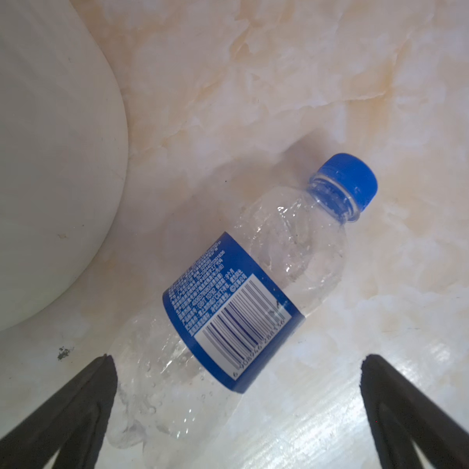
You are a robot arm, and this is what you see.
Suppose the label at column 235, row 318 was accidentally set down in the blue cap at column 344, row 178's spot. To return it, should it go left or right in this view? -> left
If the arm picks up objects in order from the left of the image to the right, which does it grab first, the blue cap at column 344, row 178 or the label at column 235, row 318? -> the label
